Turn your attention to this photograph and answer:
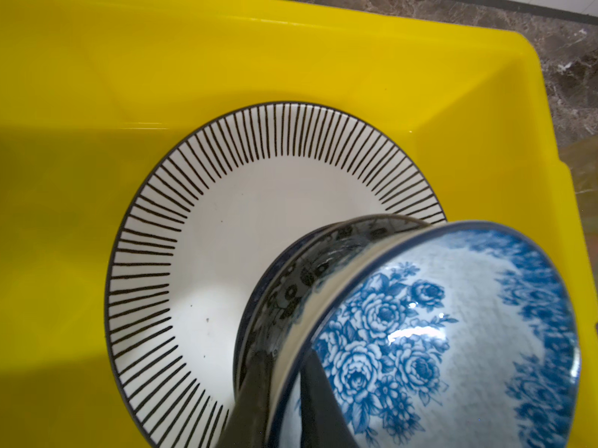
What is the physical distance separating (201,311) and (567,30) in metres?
0.53

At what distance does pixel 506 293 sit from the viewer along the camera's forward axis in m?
0.11

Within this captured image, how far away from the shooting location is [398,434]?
122 mm

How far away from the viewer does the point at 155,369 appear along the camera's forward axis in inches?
4.80

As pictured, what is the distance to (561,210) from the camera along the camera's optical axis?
0.505 ft

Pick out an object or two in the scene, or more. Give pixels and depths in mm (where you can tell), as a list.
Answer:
- blue-floral bowl [434, 329]: 127 mm
- black-and-white patterned bowl [302, 279]

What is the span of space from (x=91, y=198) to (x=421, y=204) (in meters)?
0.22

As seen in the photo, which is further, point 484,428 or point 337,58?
point 337,58

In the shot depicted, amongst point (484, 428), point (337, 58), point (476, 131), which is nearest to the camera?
point (484, 428)

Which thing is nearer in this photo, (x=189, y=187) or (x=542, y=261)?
(x=542, y=261)

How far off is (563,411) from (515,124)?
0.15 m

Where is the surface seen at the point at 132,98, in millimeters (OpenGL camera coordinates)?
(-97, 68, -141)

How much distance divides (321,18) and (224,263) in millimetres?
132

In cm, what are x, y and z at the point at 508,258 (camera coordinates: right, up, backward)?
(7.7, -1.2, -9.7)

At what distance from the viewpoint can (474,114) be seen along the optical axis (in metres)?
0.19

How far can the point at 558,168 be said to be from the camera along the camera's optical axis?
158 mm

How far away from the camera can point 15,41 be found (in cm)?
9.8

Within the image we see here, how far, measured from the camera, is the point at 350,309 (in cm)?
11.7
